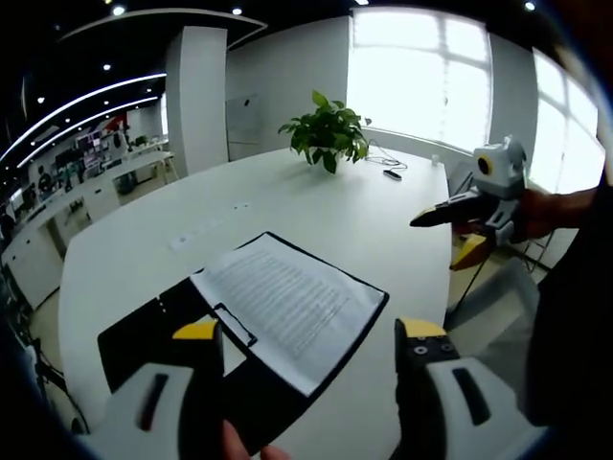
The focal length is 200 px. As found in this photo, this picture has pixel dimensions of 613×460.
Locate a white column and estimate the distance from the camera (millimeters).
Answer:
(196, 95), 1925 millimeters

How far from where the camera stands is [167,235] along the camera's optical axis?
1.540 ft

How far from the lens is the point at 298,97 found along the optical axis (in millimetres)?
2351

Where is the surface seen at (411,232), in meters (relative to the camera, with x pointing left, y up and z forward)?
(-0.283, -0.007, 0.506)

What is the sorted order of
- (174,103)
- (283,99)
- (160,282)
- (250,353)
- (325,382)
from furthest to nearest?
(283,99), (174,103), (160,282), (250,353), (325,382)

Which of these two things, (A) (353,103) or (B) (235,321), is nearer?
(B) (235,321)

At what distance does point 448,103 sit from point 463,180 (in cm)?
163.2

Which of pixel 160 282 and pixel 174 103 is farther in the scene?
pixel 174 103

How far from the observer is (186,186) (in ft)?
2.612

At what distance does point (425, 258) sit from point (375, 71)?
7.905ft

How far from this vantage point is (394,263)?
1.327ft

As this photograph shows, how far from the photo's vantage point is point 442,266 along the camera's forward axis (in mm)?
388

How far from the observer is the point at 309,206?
2.029 ft

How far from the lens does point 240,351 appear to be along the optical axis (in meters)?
0.234

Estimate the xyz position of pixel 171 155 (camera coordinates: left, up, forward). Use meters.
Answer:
(1.566, 0.850, 1.809)

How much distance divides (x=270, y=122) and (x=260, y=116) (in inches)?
9.61

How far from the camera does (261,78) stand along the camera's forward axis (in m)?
2.446

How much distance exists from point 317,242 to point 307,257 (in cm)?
6.2
